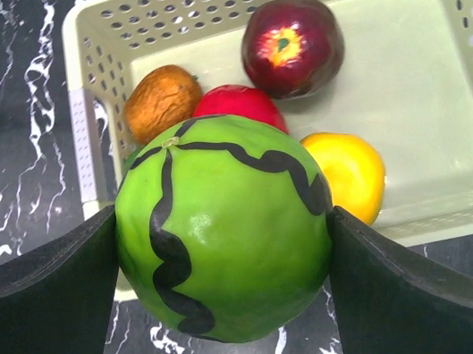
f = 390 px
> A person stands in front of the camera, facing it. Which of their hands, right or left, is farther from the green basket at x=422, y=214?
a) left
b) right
b) right
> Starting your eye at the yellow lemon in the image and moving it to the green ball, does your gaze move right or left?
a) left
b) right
a) left
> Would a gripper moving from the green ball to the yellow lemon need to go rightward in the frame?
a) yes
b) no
a) yes
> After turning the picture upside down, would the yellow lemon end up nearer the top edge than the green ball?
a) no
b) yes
a) no
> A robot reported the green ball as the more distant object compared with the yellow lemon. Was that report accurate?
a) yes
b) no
b) no
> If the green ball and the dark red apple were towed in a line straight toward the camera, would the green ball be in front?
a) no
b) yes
b) yes
